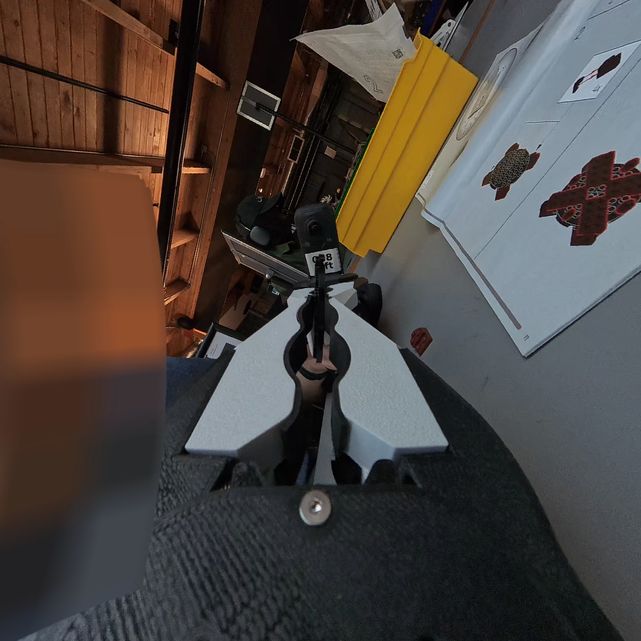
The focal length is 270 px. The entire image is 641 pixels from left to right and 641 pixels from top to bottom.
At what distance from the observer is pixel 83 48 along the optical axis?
2.38m

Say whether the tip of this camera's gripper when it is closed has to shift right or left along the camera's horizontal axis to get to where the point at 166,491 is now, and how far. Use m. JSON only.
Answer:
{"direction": "left", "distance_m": 0.031}

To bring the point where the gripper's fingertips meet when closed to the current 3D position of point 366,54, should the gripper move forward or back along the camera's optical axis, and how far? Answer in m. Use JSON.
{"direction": "forward", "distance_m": 0.232}

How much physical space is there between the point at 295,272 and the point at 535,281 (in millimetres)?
709

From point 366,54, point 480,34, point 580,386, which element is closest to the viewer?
point 580,386

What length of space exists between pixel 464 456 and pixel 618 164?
0.15 m

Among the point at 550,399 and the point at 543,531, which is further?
the point at 550,399

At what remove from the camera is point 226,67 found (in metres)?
4.12

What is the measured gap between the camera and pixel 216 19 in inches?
147.80

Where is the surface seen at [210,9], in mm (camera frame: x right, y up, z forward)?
(-1470, 4173, 3605)

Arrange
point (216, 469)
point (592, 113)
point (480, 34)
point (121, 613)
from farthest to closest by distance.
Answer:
1. point (480, 34)
2. point (592, 113)
3. point (216, 469)
4. point (121, 613)

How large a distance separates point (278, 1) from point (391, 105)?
5346 mm

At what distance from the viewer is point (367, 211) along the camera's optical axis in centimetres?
45.4

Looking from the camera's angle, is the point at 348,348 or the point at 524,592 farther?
the point at 348,348

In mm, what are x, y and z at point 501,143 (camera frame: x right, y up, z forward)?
(153, 150, 227)

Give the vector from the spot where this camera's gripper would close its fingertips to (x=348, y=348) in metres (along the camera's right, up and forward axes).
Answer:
(0.012, -0.023, -0.057)

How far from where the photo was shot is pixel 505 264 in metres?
0.16

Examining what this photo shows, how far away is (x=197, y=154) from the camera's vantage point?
4698 mm

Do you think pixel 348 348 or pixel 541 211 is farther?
pixel 541 211

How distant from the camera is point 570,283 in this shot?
115 mm

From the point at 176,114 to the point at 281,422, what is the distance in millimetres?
4393

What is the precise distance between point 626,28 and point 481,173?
0.328 feet

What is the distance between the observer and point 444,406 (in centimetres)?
7.5

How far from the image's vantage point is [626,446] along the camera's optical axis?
0.08m

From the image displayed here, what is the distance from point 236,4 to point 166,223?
3202 mm

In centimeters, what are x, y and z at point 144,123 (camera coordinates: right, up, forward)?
(-218.5, 244.6, 333.1)

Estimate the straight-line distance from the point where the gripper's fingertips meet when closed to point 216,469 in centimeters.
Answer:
10.6
